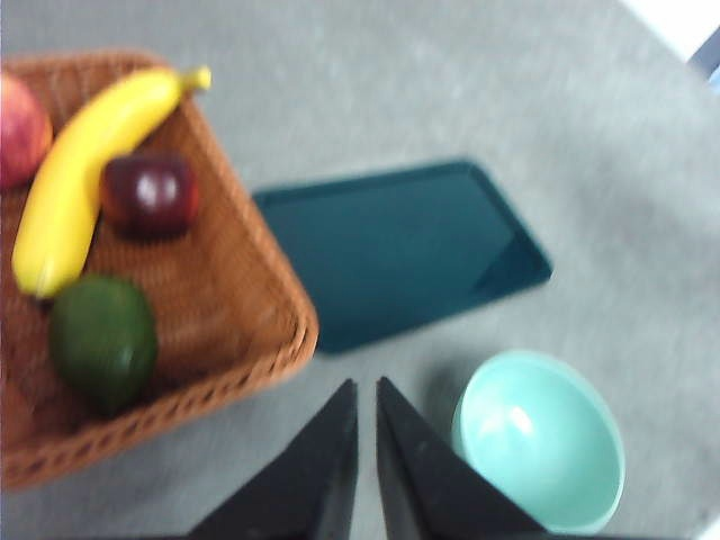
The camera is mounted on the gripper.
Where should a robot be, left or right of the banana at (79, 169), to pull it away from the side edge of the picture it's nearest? right
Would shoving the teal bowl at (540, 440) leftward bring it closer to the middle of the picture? yes
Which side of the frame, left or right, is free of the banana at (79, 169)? right
